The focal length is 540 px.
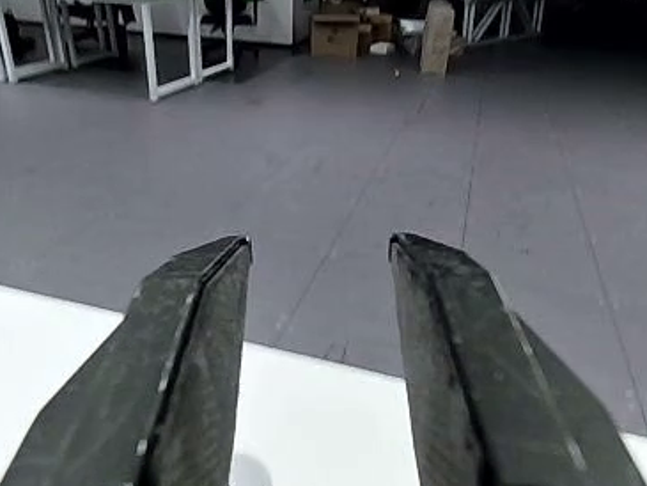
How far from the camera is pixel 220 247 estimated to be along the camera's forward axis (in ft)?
0.288

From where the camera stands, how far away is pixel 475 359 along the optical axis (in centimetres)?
6.3

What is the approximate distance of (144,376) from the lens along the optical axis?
0.203 feet

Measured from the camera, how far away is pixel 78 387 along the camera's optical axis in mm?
62

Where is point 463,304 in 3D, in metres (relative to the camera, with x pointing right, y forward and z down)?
(0.018, 0.071, 0.008)

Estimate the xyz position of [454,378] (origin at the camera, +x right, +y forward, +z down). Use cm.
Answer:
(1.5, 6.2, 1.5)

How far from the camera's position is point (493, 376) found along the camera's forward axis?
0.061 m

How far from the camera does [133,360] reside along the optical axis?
6.4 centimetres

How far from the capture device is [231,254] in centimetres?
8.6

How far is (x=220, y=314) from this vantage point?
0.078m

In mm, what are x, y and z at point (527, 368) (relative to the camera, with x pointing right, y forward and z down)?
(23, 62, 14)

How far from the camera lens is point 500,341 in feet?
0.213
